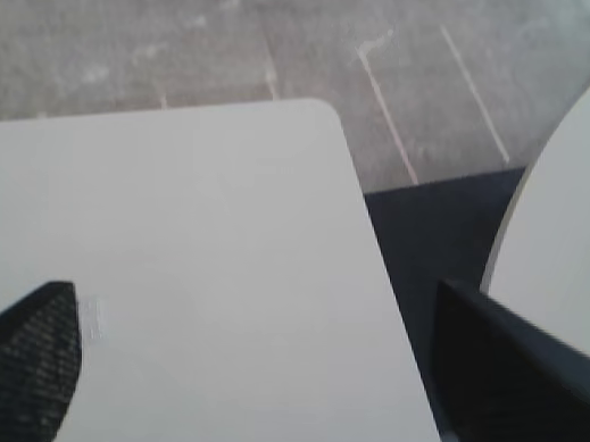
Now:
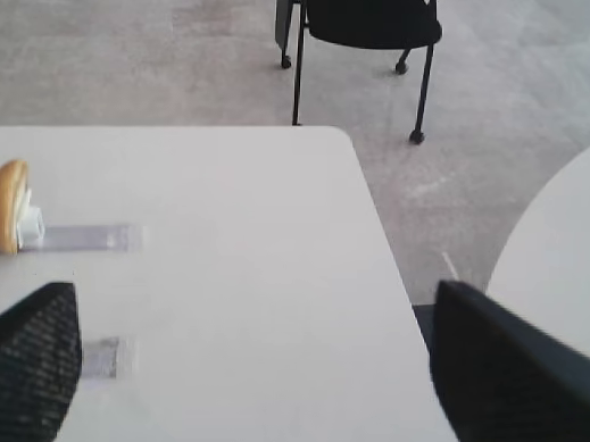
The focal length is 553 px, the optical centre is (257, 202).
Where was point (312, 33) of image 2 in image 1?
out of view
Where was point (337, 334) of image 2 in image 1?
[347, 426]
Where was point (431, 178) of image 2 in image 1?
[378, 32]
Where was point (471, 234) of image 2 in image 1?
[416, 100]
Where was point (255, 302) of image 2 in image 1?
[252, 395]
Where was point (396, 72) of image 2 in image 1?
out of view
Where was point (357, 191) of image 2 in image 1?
[353, 203]
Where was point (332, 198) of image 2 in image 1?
[325, 217]
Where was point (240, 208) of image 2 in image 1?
[217, 247]
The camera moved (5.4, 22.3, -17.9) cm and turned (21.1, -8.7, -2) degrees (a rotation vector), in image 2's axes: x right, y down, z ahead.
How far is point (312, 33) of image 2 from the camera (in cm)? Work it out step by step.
In image 1: out of view, so can't triangulate
Depth ≈ 188.5 cm
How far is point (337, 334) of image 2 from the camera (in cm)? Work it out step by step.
In image 1: (347, 426)
Lens distortion: small
Corrected for the turn = (347, 426) rotated by (-21.1, 8.7, 2) degrees = (461, 746)
Disparity in y = 746 - 334 = 412 px
Pixels from centre = 746 - 202 = 544 px
Depth = (focal length × move down - pixels from centre × move ahead) / disparity = (553 × 22.3 - 544 × (-17.9)) / 412 = (12331.9 - (-9737.6)) / 412 = 22069.5 / 412 = 53.6 cm
